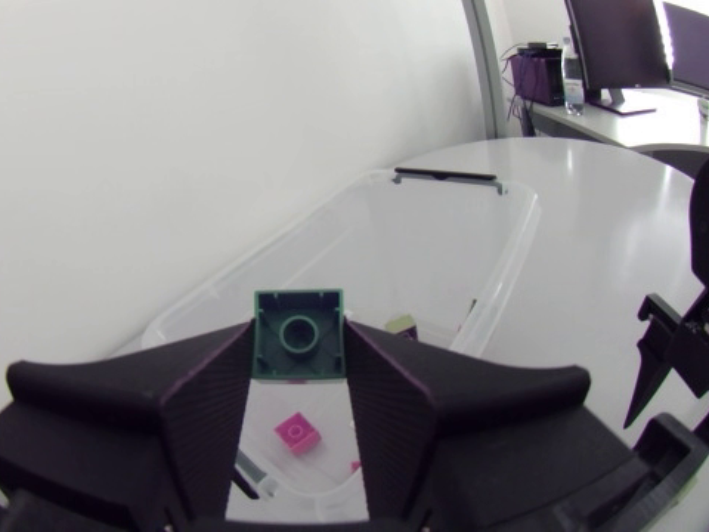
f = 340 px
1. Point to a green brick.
column 299, row 333
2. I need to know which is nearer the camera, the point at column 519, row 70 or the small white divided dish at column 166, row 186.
Not in this picture
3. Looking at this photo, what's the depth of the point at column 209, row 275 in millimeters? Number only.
565
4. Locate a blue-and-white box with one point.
Not in this picture
